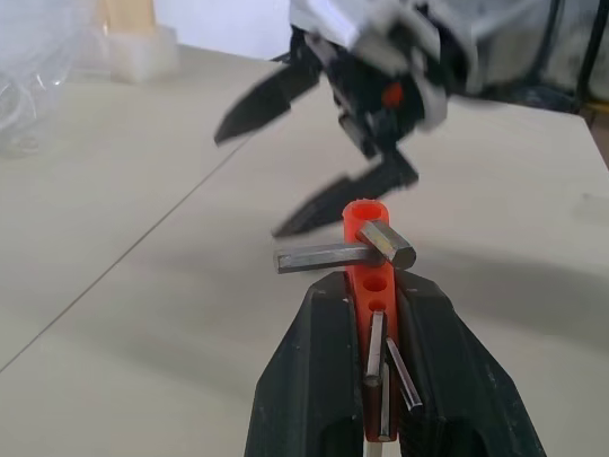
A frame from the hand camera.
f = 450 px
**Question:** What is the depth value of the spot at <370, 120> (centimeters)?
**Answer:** 20.7 centimetres

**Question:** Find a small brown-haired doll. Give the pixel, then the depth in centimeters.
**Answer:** not visible

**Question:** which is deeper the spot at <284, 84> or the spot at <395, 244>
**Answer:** the spot at <284, 84>

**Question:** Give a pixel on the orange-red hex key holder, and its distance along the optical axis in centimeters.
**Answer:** <368, 279>, 8.5 centimetres

